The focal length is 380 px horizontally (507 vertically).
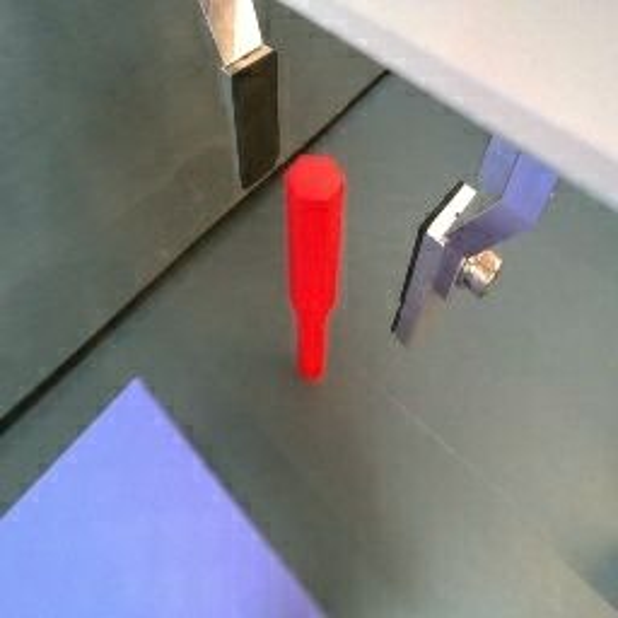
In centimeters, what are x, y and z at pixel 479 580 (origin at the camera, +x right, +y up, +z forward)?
(7.9, -9.0, 16.7)

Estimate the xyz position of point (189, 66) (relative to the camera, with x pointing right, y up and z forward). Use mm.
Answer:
(-76, 124, 254)

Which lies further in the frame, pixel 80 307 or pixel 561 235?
pixel 561 235

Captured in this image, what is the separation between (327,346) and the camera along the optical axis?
226mm

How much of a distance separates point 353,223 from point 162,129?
0.14 metres

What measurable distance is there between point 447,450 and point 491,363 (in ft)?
0.17

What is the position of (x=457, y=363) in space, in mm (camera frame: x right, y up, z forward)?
(91, -23, 219)

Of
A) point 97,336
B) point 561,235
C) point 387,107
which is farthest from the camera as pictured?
point 387,107

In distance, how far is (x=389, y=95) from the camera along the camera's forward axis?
0.36m

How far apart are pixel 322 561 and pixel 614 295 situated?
22.6cm

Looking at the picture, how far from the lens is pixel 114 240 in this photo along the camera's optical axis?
0.23 meters

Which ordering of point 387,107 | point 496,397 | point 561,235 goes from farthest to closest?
1. point 387,107
2. point 561,235
3. point 496,397

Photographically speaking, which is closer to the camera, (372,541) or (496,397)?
(372,541)

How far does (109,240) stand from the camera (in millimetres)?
225

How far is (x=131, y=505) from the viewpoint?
0.426 ft

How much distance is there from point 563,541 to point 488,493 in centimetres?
3.4

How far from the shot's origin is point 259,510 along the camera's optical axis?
182 millimetres

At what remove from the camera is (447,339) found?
0.23 metres

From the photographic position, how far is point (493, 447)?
7.69 inches

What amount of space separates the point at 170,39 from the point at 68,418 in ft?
0.61

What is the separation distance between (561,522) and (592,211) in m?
0.19

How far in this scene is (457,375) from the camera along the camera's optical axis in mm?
216
